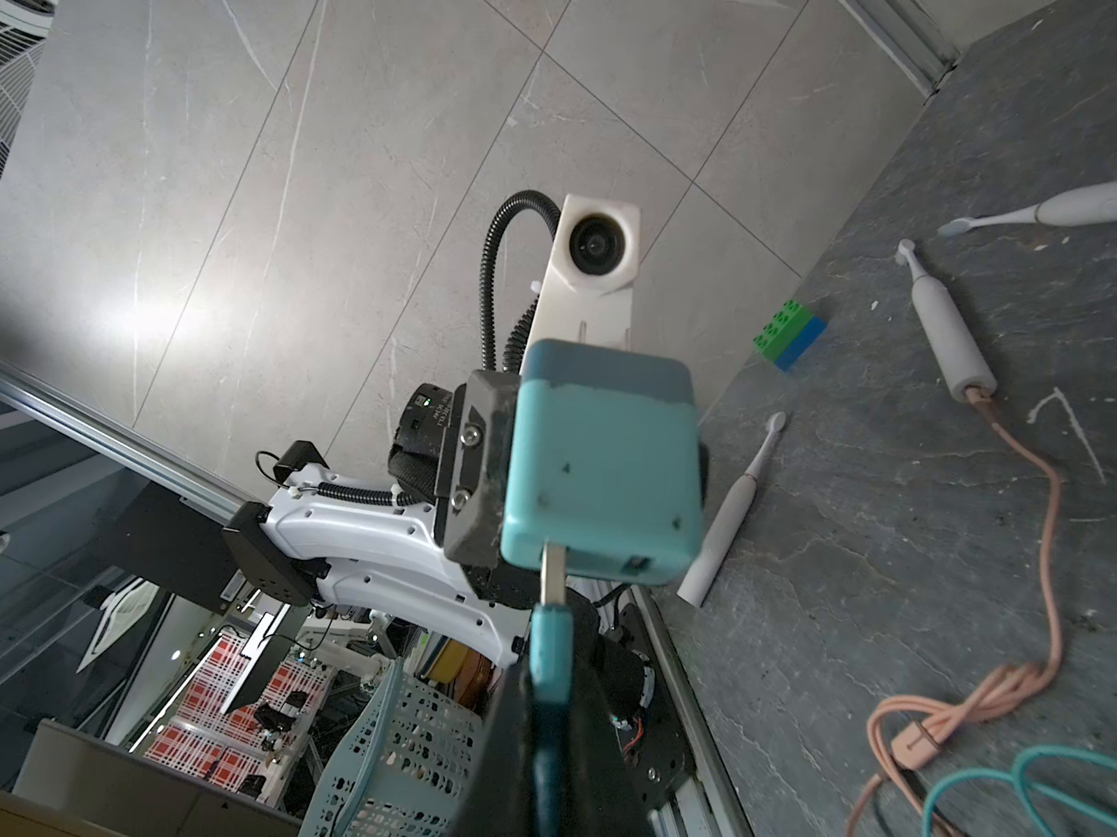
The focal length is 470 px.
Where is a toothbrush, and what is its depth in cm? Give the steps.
Position in the image: (738, 492)
Opposite edges: (687, 601), (783, 412)
Span in pixels = sqrt((783 - 687)**2 + (601 - 412)**2) = 212 px
Real span ~ 21.1 cm
Depth = focal length * real span / span in pixels = 470 * 21.1 / 212 = 46.8 cm
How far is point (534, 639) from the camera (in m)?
0.088
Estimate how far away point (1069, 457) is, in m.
0.271
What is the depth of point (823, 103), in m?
0.623
